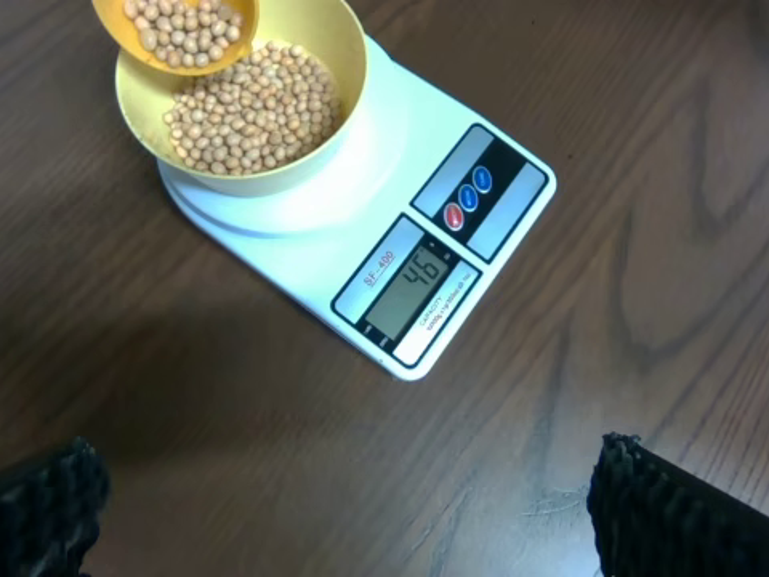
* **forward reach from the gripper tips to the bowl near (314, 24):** 235 mm
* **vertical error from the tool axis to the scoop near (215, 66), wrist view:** up: 59 mm
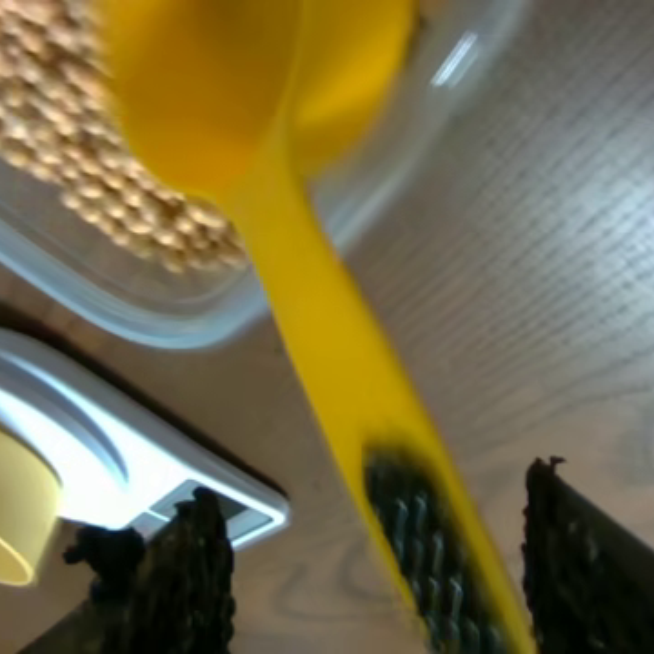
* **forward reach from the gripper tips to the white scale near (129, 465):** 194 mm
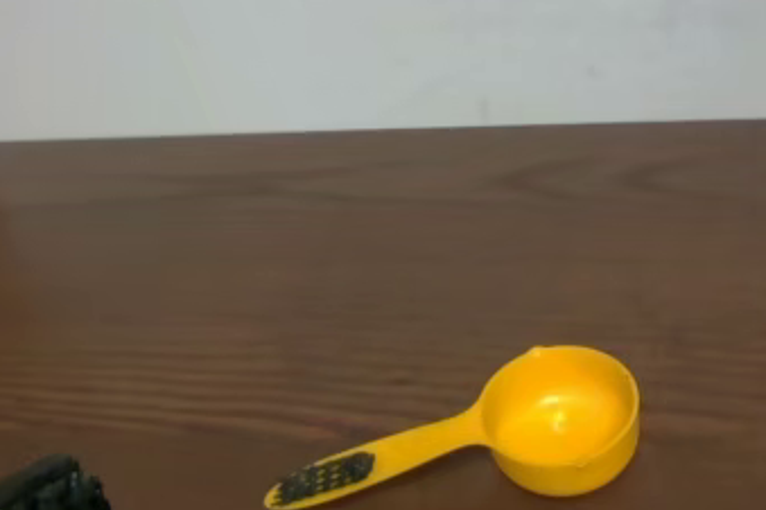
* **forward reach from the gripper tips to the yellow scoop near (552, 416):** 187 mm
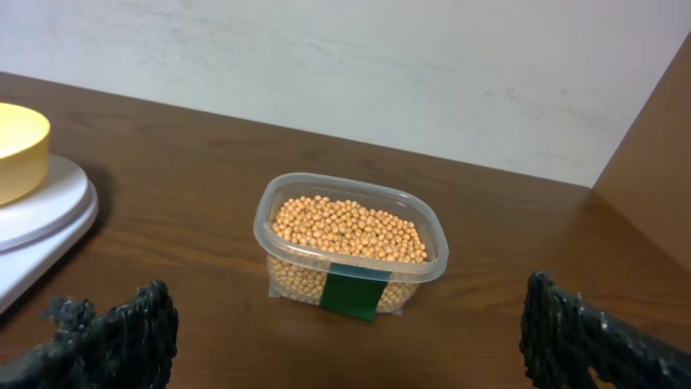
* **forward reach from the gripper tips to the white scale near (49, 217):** 167 mm
